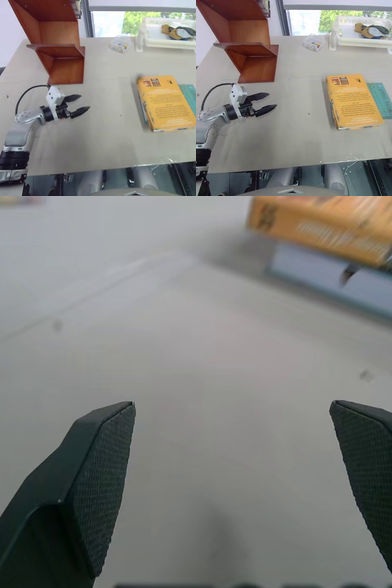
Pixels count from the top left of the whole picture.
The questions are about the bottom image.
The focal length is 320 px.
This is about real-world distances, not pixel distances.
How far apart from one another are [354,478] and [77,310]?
0.701 ft

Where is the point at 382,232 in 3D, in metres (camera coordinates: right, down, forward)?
(0.144, -0.124, 0.243)

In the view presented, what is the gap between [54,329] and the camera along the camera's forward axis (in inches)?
8.54

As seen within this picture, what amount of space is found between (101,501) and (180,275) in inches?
9.81

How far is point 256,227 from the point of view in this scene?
28.7 centimetres

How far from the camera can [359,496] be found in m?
0.08

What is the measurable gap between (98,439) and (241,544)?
0.08 m

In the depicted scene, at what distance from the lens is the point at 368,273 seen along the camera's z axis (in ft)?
0.85

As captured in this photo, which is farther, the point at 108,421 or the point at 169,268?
the point at 169,268

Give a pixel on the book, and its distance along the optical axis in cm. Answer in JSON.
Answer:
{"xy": [366, 229], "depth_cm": 24.6}

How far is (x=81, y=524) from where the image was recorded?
62mm

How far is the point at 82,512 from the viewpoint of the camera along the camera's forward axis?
2.46 inches

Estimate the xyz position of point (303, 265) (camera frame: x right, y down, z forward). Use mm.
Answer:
(97, -114, 287)

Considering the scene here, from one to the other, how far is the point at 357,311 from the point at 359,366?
0.08m

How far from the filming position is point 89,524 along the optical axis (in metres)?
0.07

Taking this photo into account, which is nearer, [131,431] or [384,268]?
[131,431]

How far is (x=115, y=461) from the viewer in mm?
84

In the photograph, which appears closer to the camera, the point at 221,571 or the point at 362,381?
the point at 221,571
